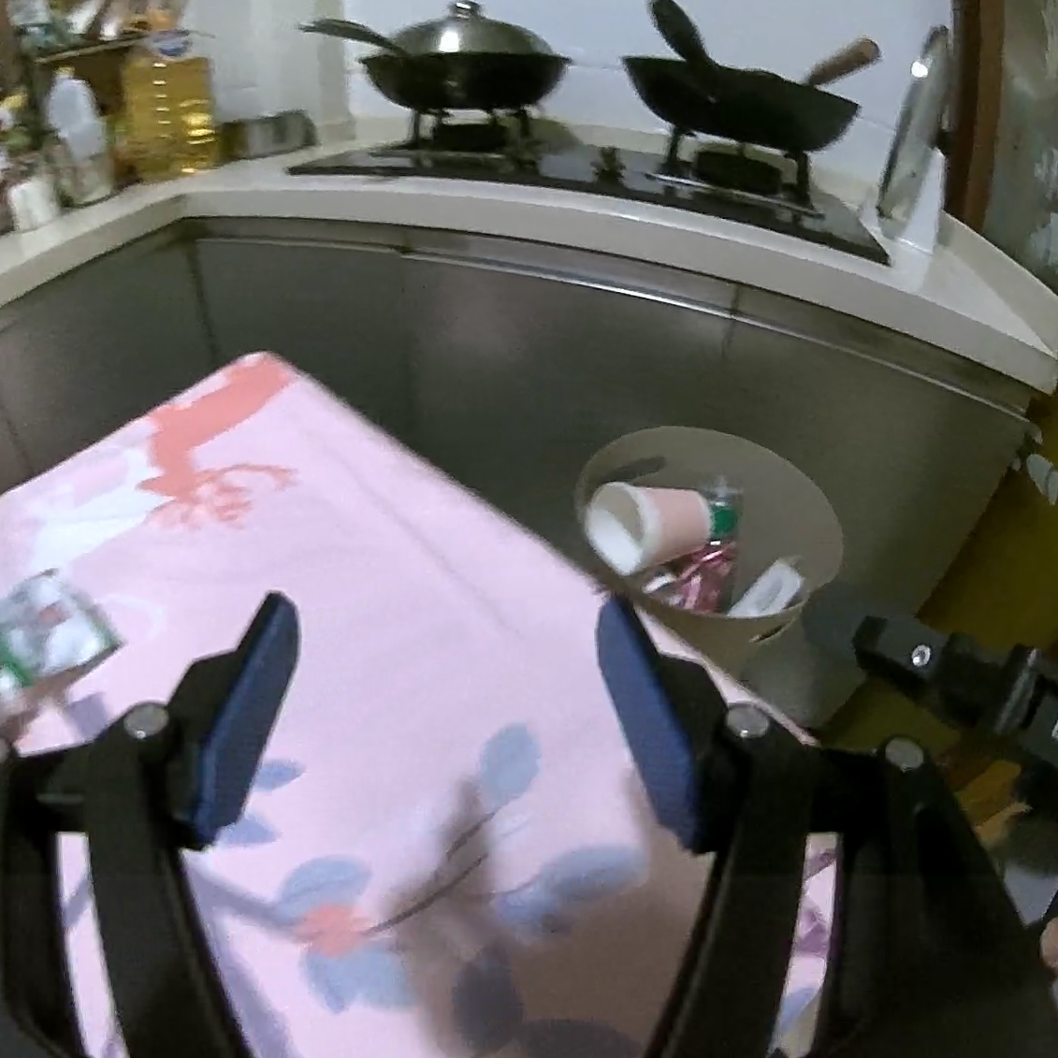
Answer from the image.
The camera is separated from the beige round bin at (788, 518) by 42.9 centimetres.
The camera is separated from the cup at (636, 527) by 40.1 centimetres.
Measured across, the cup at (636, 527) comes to 5.9 centimetres.
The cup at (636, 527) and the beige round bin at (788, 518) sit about 15.5 centimetres from each other.
